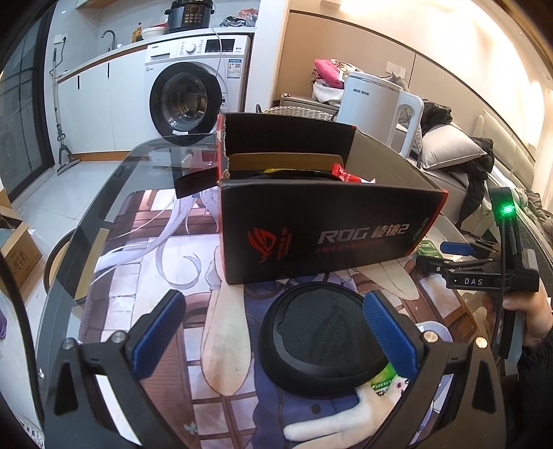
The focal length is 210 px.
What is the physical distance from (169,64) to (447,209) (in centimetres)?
187.4

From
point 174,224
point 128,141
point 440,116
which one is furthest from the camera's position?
point 128,141

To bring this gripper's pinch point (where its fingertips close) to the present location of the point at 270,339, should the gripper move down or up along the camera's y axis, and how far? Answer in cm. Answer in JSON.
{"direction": "down", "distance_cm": 3.7}

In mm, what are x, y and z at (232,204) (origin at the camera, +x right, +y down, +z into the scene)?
(-26, -15, 128)

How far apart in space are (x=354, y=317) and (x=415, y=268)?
0.157m

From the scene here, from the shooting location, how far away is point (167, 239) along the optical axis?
0.219m

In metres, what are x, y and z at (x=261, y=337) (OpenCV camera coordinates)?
(-0.009, 0.074, 0.131)

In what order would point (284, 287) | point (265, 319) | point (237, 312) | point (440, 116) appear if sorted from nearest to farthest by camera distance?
point (265, 319)
point (237, 312)
point (284, 287)
point (440, 116)

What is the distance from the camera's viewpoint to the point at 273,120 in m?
0.298

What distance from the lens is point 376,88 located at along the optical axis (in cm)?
32.5

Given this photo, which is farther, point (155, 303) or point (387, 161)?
point (387, 161)

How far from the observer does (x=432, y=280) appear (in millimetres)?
221

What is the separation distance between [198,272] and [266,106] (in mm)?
1078

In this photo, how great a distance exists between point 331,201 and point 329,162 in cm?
25.4

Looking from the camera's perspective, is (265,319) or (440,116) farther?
(440,116)

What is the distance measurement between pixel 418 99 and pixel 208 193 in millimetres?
448

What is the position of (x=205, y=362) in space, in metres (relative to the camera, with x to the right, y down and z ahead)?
(-0.053, 0.101, 0.132)

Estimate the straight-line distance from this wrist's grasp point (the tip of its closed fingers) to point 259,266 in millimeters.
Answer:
47

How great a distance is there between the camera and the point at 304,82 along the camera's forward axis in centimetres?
130.8

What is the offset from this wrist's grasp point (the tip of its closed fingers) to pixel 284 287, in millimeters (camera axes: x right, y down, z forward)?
(9, 20, 66)

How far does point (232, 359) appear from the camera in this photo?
13.8cm

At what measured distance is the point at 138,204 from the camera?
25.6 cm

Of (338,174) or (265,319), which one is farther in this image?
(338,174)

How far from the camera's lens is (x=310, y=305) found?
0.151 metres

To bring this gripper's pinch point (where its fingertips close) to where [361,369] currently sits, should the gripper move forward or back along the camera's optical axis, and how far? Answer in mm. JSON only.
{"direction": "back", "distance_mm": 22}

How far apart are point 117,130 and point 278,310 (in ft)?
5.623

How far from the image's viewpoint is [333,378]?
0.105m
